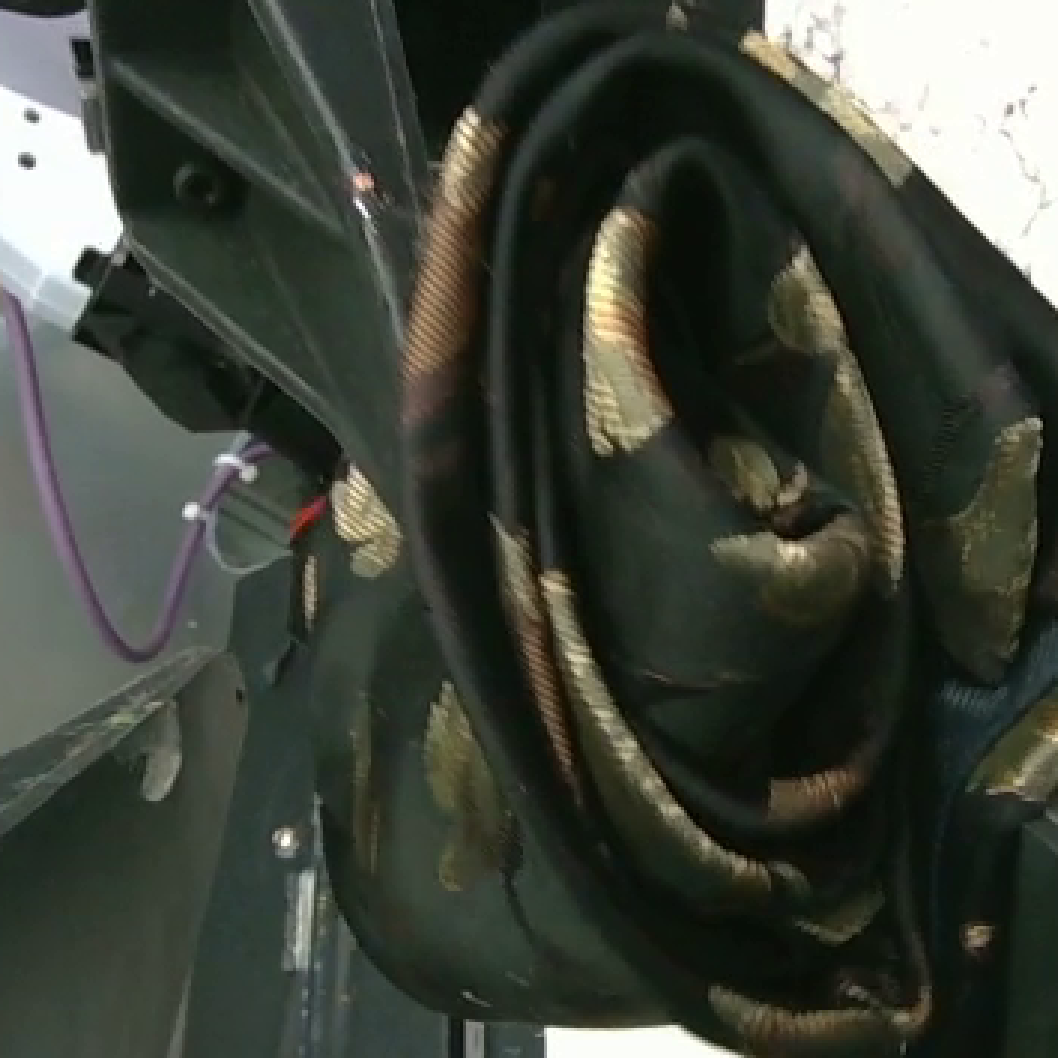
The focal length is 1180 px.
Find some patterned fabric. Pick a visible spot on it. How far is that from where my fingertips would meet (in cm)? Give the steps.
Where the fingertips would meet: pixel (536, 670), depth ≈ 14.9 cm
Patterned fabric: pixel (745, 599), depth ≈ 8.7 cm
Forward = object depth − fingertip depth = 8.7 − 14.9 = -6.2 cm
Right of the fingertips ≈ 1.8 cm
Down from the fingertips ≈ -1.3 cm
Straight-line distance = √(forward² + right² + down²) = √((-6.2)² + 1.8² + (-1.3)²) = 6.6 cm
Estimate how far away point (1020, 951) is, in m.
0.092
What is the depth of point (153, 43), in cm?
14.3
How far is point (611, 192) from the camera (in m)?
0.102
